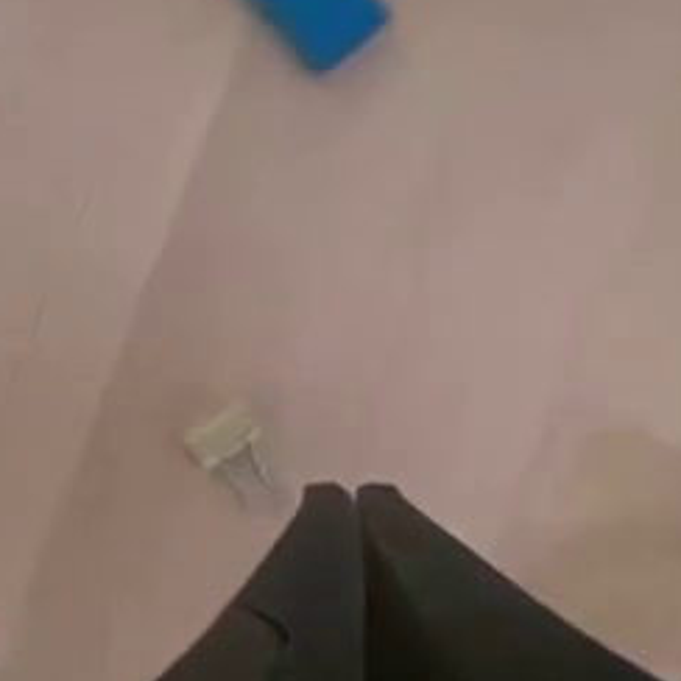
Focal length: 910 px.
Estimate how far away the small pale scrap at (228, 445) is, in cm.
19.8
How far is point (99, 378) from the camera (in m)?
0.187
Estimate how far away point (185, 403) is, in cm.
19.0
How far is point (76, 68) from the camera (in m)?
0.182
